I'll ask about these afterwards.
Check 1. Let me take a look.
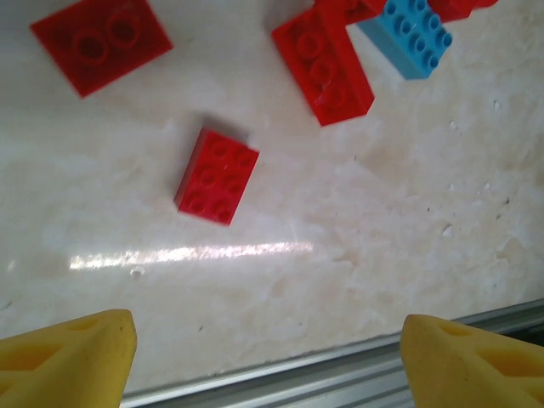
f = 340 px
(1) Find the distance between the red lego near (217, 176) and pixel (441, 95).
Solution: 19.0 centimeters
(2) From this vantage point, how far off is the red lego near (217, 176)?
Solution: 18.4 centimeters
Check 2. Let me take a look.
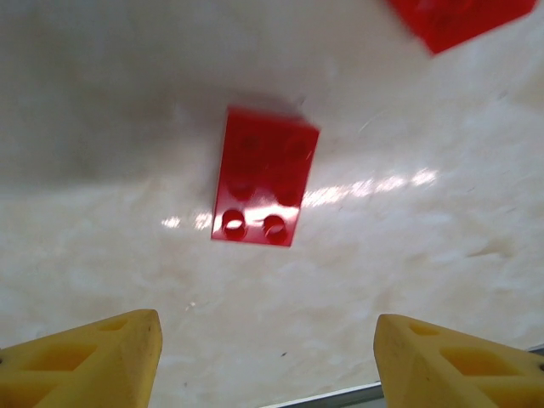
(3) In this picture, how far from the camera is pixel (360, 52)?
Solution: 12.2 centimeters
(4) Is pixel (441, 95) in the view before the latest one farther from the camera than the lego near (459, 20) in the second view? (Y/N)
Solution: Y
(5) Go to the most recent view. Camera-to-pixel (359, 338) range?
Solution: 18.8 centimeters
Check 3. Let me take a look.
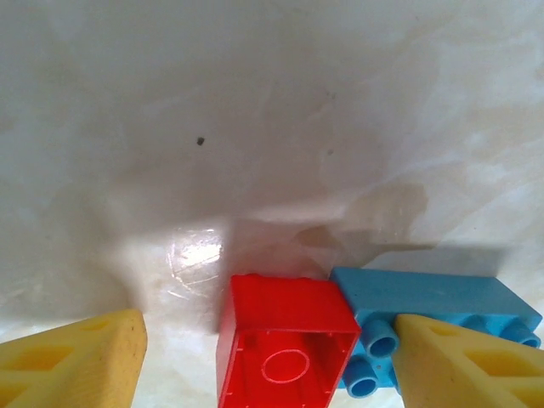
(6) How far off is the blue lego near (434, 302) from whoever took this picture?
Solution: 9.8 centimeters
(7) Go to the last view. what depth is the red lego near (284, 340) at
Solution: 8.7 centimeters
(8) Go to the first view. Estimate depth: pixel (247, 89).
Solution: 19.7 centimeters
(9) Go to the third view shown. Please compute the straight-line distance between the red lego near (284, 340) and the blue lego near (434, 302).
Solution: 4.7 centimeters
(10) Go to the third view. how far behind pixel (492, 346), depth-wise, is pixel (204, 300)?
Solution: 2.9 centimeters
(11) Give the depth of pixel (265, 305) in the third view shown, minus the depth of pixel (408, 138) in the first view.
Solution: -16.9 centimeters
